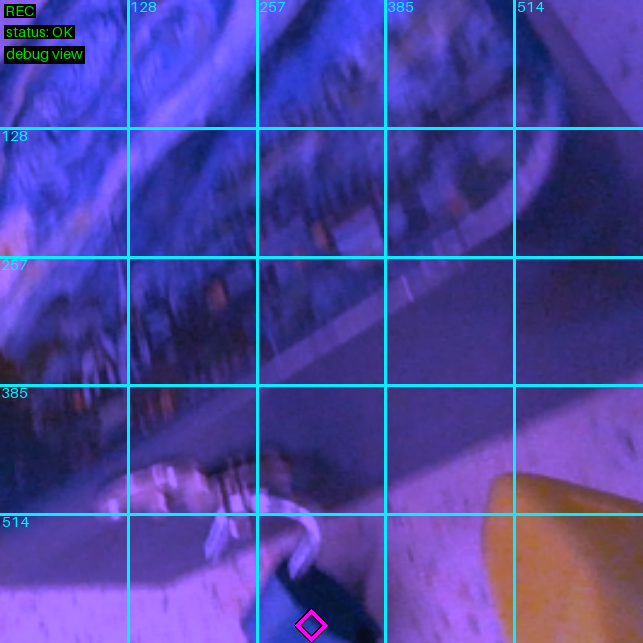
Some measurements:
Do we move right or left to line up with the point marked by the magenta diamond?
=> Right.
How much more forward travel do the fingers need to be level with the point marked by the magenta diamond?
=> 2.4 centimeters.
